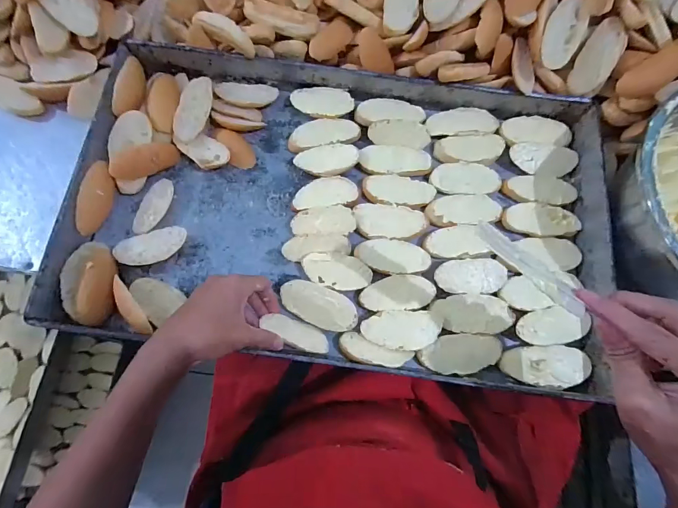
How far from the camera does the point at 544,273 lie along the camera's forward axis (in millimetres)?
263

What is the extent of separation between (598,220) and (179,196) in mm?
510

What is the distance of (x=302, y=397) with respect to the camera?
40.1 cm

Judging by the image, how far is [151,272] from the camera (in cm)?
43.5

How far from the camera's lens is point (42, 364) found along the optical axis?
30.51 inches

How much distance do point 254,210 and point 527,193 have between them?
0.350m

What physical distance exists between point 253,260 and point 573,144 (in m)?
0.450

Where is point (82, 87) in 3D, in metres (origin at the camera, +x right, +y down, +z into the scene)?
(-0.332, -0.216, 0.465)

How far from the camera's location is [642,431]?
236 millimetres

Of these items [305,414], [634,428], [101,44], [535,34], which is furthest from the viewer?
[101,44]

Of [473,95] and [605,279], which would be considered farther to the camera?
[473,95]

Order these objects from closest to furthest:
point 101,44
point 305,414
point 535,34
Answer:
point 305,414
point 535,34
point 101,44

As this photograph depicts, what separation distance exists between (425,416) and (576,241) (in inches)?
11.23

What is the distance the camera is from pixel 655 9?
1.396ft

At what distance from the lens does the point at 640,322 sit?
246 millimetres

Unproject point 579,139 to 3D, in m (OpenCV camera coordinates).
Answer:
(0.317, -0.151, 0.475)

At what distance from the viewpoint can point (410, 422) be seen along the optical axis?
38.3 centimetres

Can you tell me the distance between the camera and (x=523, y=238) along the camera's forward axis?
1.466 ft

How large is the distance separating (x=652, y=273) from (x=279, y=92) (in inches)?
19.71

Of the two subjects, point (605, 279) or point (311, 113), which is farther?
point (311, 113)

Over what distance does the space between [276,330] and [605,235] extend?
1.268 ft

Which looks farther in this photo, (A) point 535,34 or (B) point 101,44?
(B) point 101,44

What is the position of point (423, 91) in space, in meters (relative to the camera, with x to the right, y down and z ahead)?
(0.111, -0.212, 0.468)
